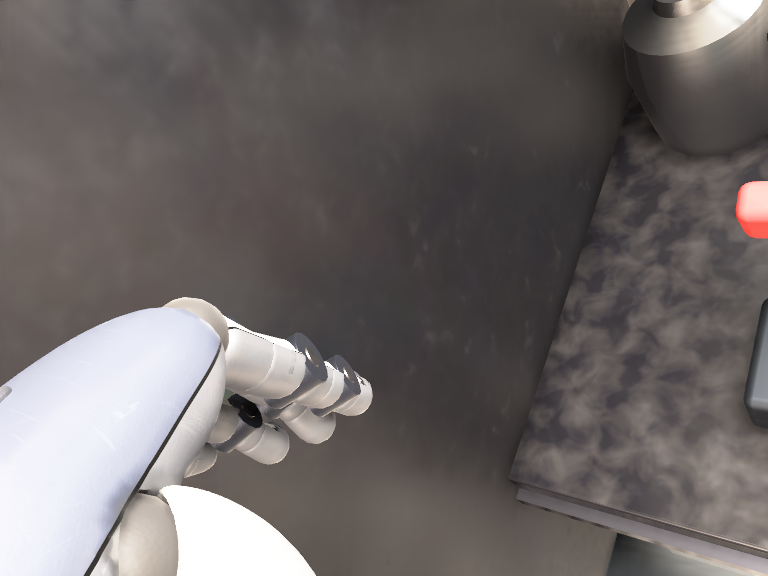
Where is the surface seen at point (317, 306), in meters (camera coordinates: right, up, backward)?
(-0.061, -0.017, -0.605)

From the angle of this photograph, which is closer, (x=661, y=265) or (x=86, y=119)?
(x=86, y=119)

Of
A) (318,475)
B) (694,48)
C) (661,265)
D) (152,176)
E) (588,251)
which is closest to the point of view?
(152,176)

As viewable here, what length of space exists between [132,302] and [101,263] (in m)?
0.036

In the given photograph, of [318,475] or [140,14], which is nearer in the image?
[140,14]

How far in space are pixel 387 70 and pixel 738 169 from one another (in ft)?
1.898

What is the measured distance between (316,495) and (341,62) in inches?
15.81

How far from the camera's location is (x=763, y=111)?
2.985 feet

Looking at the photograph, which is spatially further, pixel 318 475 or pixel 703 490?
pixel 703 490

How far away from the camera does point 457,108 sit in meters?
0.752

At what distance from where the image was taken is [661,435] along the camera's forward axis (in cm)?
80.9

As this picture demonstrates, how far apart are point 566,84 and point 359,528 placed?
66.8 cm

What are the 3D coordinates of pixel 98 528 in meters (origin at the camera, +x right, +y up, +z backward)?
(-0.036, -0.030, -0.083)

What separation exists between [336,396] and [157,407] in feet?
0.313

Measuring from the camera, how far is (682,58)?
85.1cm

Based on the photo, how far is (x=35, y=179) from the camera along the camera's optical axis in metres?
0.415

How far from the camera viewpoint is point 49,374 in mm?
104

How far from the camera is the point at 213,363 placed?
124 mm

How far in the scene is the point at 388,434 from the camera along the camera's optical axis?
0.693 meters

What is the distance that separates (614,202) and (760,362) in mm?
381

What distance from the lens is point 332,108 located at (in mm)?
605

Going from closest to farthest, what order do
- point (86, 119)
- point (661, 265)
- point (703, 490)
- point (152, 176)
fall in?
point (86, 119), point (152, 176), point (703, 490), point (661, 265)

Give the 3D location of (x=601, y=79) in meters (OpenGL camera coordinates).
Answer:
(0.340, 0.326, -1.038)
